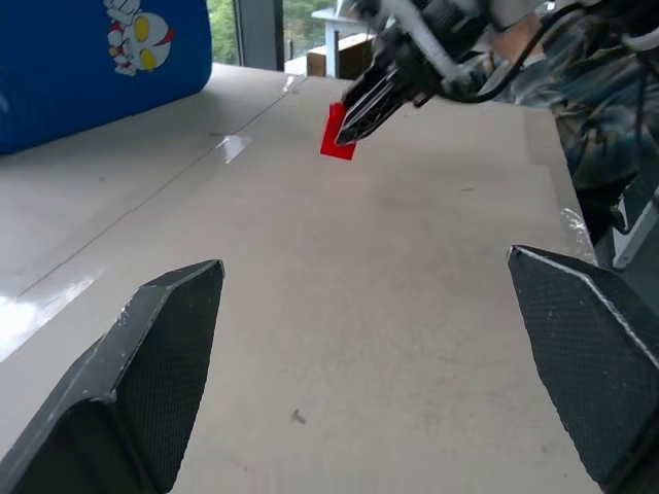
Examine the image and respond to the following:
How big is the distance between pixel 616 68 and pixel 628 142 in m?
0.153

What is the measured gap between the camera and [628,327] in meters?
0.062

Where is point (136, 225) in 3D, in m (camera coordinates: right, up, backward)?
(-0.153, 0.018, -0.320)

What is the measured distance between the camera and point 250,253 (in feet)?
0.972

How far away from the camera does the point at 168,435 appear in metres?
0.069

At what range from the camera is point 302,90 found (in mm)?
614

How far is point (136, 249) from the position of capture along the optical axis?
29.7 centimetres

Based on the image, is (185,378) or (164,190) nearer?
(185,378)

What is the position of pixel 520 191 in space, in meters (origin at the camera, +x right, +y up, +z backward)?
(0.184, 0.054, -0.390)

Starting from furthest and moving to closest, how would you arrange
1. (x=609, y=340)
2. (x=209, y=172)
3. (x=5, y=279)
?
(x=209, y=172) → (x=5, y=279) → (x=609, y=340)

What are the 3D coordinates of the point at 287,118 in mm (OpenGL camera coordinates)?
(-53, 165, -516)

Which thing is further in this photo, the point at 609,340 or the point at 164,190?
the point at 164,190

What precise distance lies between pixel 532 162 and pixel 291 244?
0.301 metres

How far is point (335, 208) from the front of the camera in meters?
0.349

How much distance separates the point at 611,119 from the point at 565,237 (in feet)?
1.988

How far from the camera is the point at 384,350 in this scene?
23.3 centimetres

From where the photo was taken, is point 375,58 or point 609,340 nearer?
point 609,340

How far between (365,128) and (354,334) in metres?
0.179

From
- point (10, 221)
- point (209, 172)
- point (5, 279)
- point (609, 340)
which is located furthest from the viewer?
point (209, 172)

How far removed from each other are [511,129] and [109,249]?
481 millimetres

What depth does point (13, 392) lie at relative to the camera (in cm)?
20.3

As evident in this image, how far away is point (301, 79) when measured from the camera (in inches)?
25.81

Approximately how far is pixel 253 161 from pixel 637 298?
0.386m
